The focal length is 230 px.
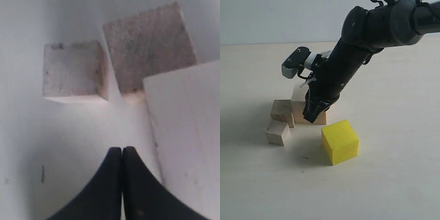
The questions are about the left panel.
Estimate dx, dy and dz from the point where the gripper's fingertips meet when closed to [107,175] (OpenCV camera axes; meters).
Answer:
(-0.008, -0.004, -0.034)

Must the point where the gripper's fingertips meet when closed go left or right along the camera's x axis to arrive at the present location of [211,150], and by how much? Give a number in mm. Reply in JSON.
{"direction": "right", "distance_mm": 36}

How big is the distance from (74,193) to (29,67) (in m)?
0.117

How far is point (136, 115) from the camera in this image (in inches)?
7.20

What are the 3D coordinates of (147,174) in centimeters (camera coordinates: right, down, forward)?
(1.5, 2.5, 8.8)

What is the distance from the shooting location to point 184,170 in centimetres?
9.6

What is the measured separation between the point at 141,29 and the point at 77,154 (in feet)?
0.361

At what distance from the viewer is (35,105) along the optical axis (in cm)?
20.2

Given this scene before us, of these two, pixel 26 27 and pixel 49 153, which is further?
pixel 26 27

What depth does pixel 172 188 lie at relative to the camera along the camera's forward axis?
9.7cm

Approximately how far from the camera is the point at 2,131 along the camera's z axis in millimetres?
205

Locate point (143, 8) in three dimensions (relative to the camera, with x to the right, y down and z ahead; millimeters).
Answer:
(29, -90, 196)

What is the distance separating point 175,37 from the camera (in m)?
0.137

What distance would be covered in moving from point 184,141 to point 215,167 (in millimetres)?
16

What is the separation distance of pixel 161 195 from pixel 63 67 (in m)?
0.115

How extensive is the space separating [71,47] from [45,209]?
130mm

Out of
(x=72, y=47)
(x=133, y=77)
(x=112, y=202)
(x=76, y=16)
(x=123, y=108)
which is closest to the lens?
(x=112, y=202)

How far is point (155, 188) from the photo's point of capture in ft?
0.255

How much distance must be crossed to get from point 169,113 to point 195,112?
11mm

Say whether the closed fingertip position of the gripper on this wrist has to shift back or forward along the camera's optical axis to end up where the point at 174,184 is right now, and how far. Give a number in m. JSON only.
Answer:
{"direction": "back", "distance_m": 0.024}

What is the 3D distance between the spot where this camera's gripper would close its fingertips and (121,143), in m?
0.062

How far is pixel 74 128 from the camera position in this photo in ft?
0.631

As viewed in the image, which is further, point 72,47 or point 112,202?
point 72,47

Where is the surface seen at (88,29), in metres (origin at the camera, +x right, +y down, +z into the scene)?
(-0.019, -0.073, 0.203)

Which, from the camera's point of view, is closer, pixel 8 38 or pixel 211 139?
pixel 211 139

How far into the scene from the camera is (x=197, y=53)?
0.181m

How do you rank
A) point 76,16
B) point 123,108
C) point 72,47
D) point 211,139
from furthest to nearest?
point 76,16, point 123,108, point 72,47, point 211,139
